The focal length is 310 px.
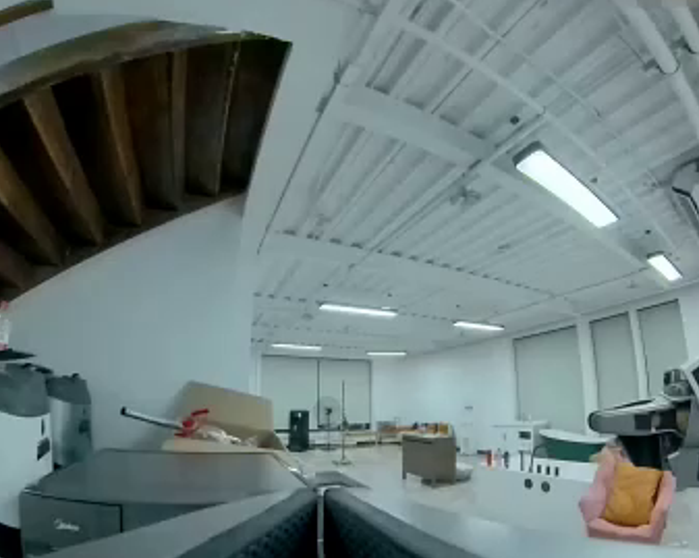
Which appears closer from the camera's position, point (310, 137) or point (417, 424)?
point (310, 137)

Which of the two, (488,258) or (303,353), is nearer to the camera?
(488,258)

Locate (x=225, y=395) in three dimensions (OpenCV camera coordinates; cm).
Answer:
(-76.0, 70.1, 172.6)

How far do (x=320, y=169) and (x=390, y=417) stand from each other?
529.6 cm

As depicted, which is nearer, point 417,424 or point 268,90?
point 268,90

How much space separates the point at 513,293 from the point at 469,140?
9.970 ft

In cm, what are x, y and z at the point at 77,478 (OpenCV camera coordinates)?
(-55.7, 39.1, 41.7)

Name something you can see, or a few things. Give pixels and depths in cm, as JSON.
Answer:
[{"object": "grey washer", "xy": [164, 490], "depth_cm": 45.3}]

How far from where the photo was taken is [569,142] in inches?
71.22

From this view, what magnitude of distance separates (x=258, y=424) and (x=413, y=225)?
212.2 cm

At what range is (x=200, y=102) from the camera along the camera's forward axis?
4.389 feet

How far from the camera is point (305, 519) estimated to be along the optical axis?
3.16 inches

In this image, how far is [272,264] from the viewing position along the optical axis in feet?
11.345

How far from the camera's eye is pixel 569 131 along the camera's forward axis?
4.904ft

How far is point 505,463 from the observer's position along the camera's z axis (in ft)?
9.384

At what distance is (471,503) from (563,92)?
156.86 inches

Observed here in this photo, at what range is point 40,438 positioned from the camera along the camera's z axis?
1.789 ft

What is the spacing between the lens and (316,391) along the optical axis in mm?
5674
